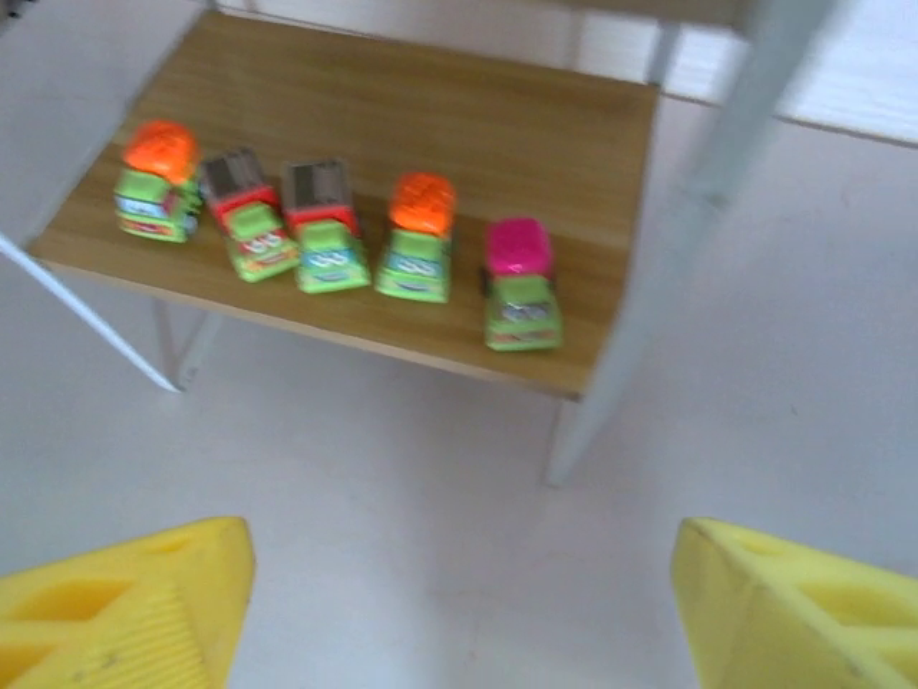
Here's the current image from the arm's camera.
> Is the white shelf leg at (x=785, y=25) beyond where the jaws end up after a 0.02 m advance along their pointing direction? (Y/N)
Y
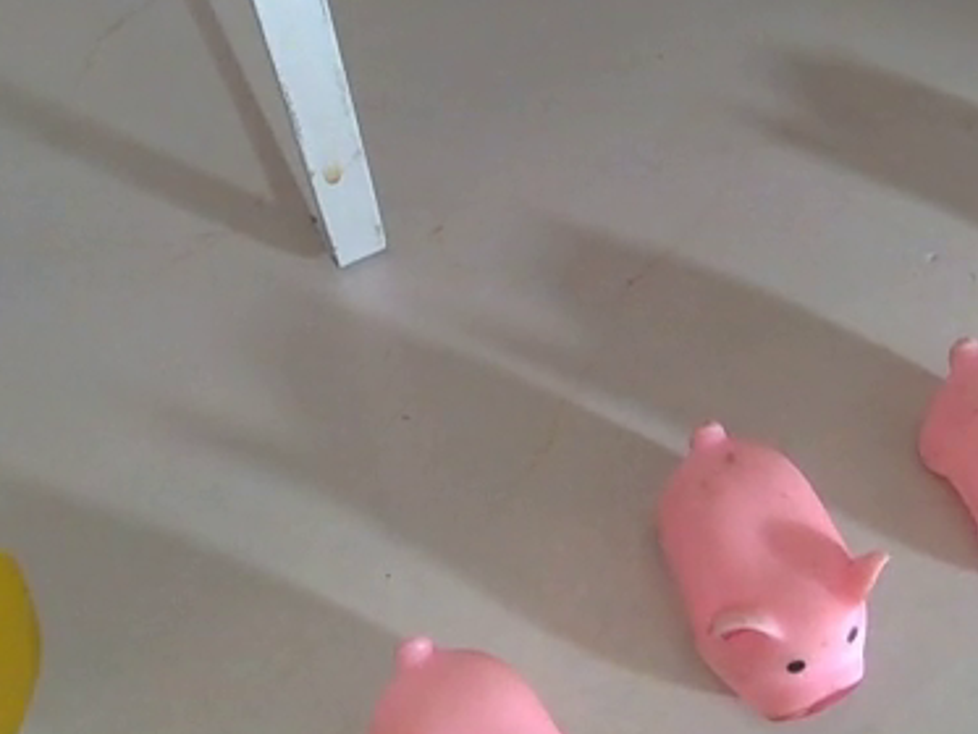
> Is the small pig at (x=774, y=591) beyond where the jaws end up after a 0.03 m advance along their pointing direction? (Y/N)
Y
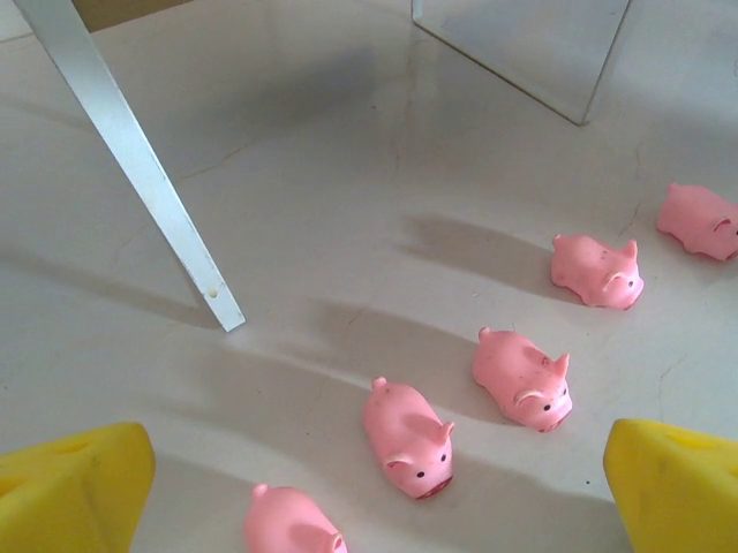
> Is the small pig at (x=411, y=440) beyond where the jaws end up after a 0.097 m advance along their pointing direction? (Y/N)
N
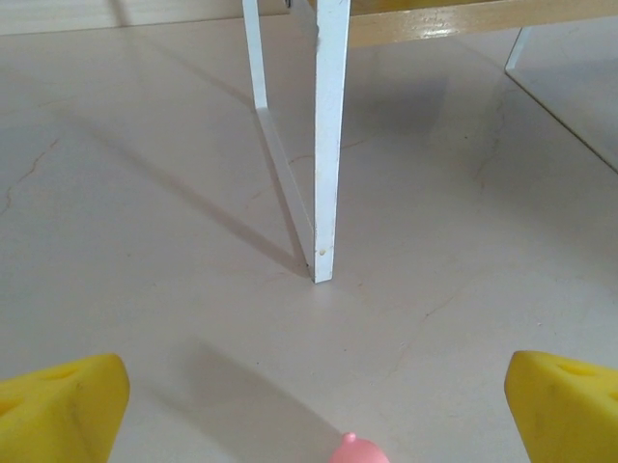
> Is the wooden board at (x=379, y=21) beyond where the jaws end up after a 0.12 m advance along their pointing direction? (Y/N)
N
